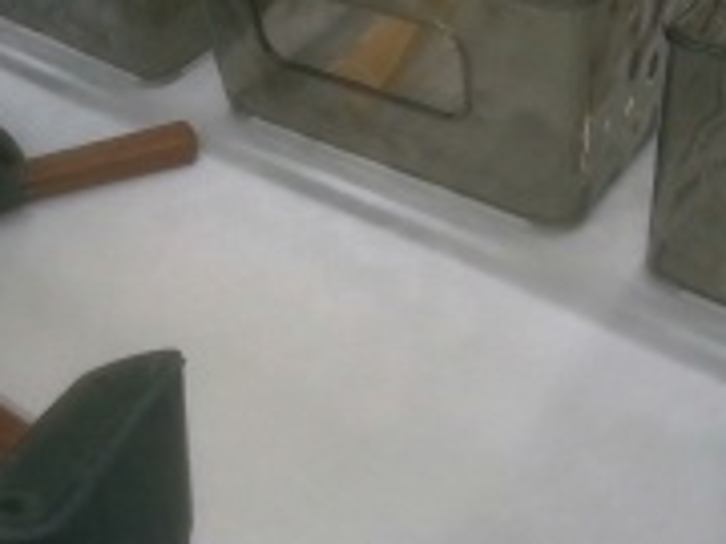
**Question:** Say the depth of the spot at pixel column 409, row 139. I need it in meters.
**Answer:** About 0.288 meters from the camera.

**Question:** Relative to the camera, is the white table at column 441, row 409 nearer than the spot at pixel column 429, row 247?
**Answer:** Yes

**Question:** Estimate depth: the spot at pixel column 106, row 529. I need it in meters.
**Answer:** Roughly 0.074 meters.

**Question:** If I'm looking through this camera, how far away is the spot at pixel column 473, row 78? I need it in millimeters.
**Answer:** Somewhere near 252 millimeters.

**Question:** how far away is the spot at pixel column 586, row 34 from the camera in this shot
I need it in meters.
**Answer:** About 0.225 meters from the camera.

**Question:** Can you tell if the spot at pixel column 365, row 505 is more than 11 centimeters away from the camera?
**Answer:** Yes

